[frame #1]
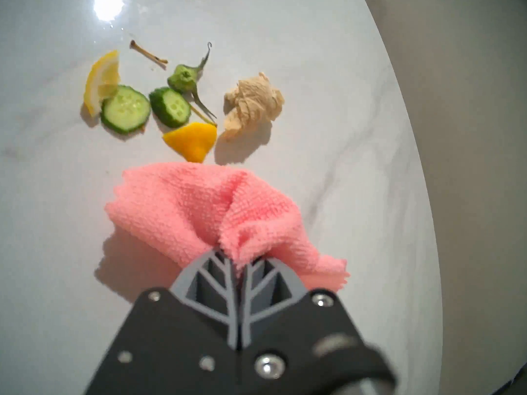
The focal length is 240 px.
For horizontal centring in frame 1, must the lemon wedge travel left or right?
right

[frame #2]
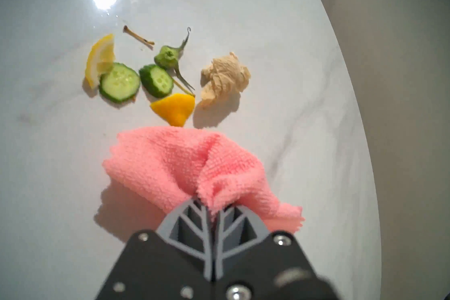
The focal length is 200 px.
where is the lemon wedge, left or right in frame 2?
left

